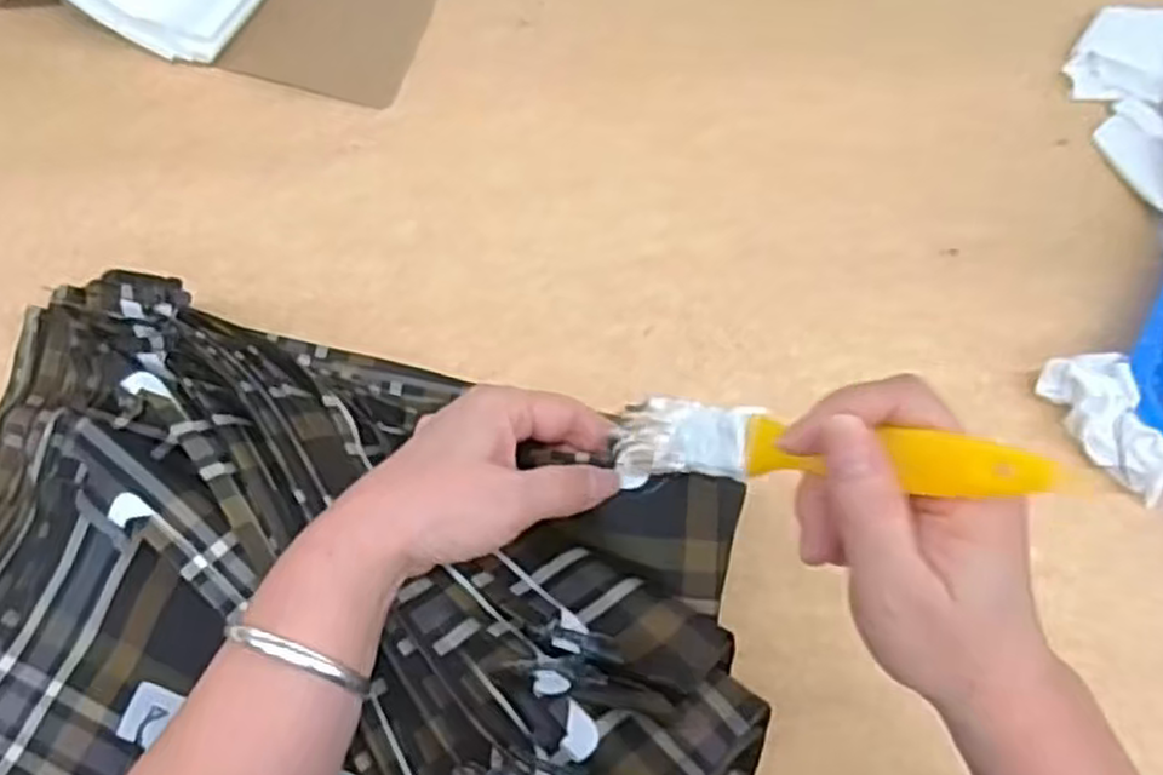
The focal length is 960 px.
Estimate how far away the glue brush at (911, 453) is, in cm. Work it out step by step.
Opposite edges: (610, 449), (1062, 465)
Real size parallel to the image plane: about 15.9 cm
Size in pixels = sqrt((1062 - 610)^2 + (465 - 449)^2) = 452 px
Depth = focal length * real size / size in pixels = 960 * 15.9 / 452 = 33.8 cm
